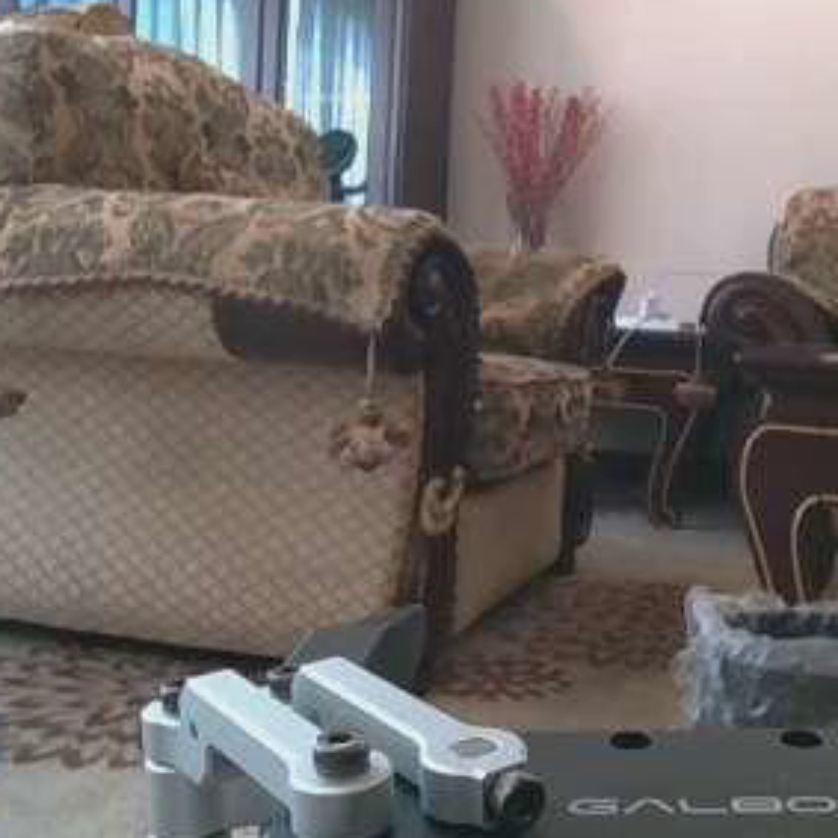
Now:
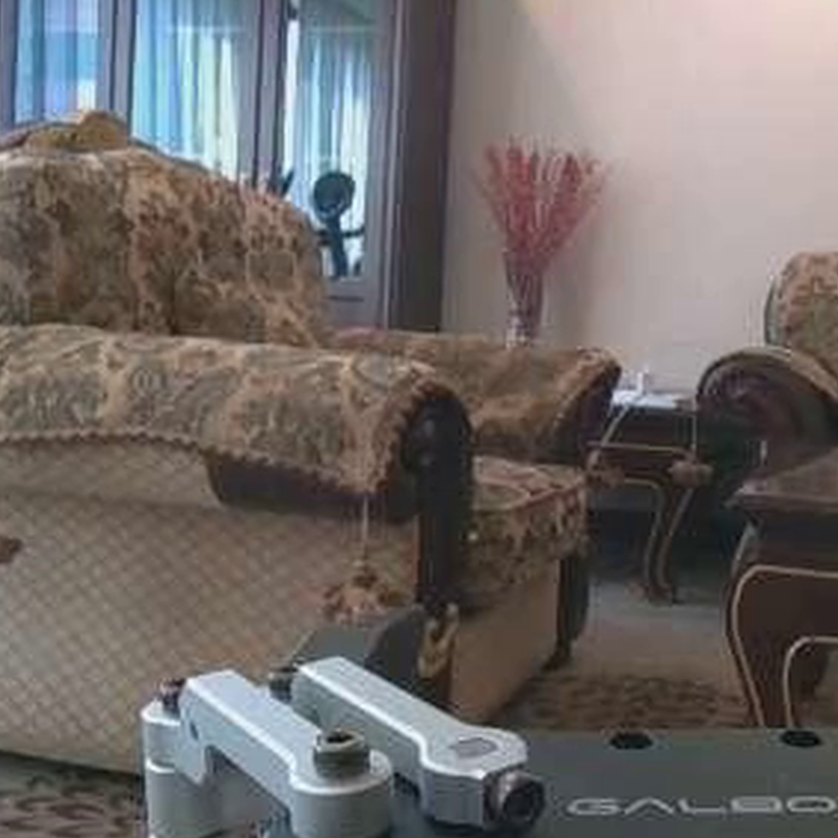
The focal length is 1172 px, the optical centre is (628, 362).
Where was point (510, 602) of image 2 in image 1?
[515, 486]
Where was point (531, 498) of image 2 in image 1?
[536, 378]
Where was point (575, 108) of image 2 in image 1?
[579, 50]
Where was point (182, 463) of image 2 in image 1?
[186, 307]
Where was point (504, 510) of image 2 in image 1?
[510, 384]
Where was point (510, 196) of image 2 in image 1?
[514, 134]
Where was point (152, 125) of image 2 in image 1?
hidden
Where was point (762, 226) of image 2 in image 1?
[766, 165]
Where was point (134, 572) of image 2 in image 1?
[138, 432]
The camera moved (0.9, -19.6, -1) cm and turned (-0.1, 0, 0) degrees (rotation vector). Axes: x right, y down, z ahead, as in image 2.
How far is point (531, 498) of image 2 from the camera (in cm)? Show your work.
In image 1: (536, 378)
Lens distortion: small
Corrected for the turn = (536, 378) rotated by (0.1, 0, 0) degrees = (536, 376)
Parallax in y = 376 - 498 = -122 px
Pixels from centre = 376 - 362 = 14 px
Depth = (focal length * move down - pixels from centre * move ahead) / parallax = (1172 * (-19.6) - 14 * (-1)) / (-122) = (-22971.2 - (-14)) / (-122) = -22957.2 / (-122) = 188.2 cm
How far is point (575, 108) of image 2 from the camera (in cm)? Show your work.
In image 1: (579, 50)
Lens distortion: small
Corrected for the turn = (579, 50) rotated by (0.1, 0, 0) degrees = (579, 48)
Parallax in y = 48 - 108 = -60 px
Pixels from centre = 48 - 362 = -314 px
Depth = (focal length * move down - pixels from centre * move ahead) / parallax = (1172 * (-19.6) - (-314) * (-1)) / (-60) = (-22971.2 - 314) / (-60) = -23285.2 / (-60) = 388.1 cm
